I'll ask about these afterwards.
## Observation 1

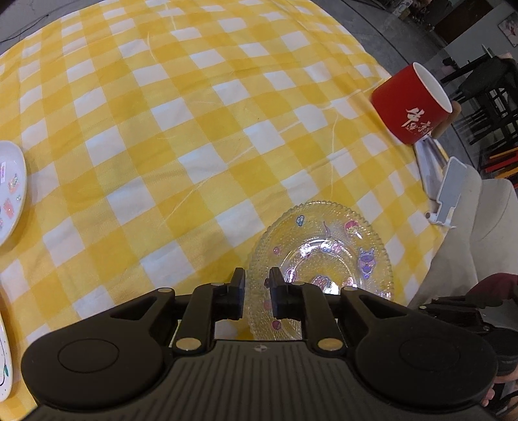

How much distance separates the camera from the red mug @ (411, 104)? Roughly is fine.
About 23 cm
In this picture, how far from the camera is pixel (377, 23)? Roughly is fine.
About 149 cm
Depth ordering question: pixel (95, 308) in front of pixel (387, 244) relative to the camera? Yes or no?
Yes
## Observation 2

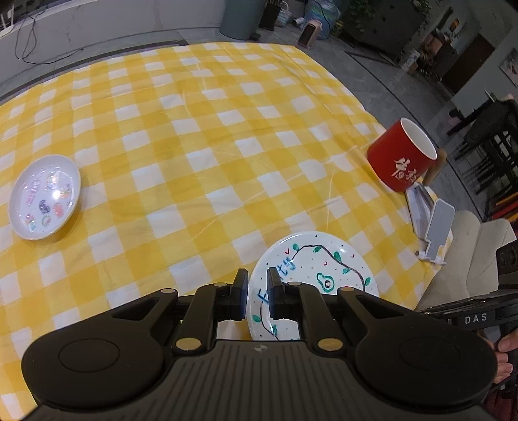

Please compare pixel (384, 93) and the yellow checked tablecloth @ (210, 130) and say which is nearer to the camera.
The yellow checked tablecloth @ (210, 130)
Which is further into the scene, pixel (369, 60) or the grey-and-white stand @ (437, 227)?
Pixel (369, 60)
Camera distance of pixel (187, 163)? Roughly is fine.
About 26 cm
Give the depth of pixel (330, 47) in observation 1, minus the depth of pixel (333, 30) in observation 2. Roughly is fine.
-162 cm
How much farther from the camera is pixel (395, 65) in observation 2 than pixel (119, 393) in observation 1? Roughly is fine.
240 cm
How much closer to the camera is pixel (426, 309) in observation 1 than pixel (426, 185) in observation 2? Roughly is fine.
18 cm
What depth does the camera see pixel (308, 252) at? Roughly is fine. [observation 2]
About 23 cm
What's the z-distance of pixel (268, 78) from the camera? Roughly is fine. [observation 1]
About 24 cm
